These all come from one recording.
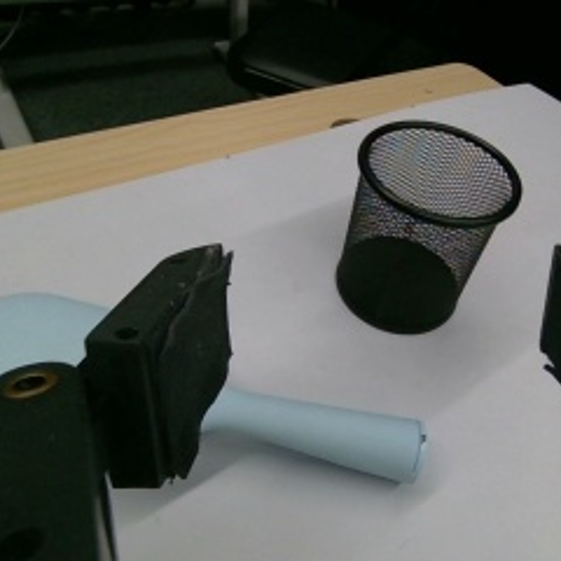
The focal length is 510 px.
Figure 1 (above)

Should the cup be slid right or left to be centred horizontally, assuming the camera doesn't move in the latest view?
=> Left.
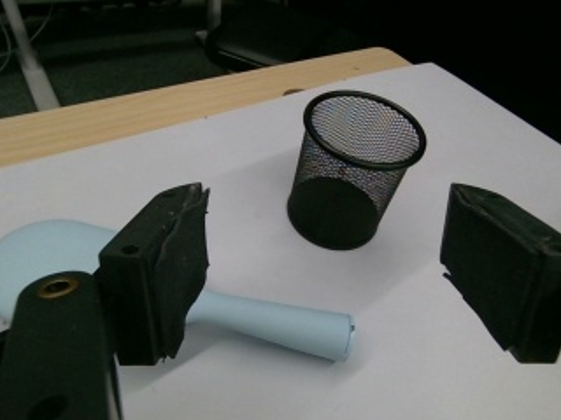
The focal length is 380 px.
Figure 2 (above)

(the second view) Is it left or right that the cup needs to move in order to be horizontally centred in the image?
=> Left.
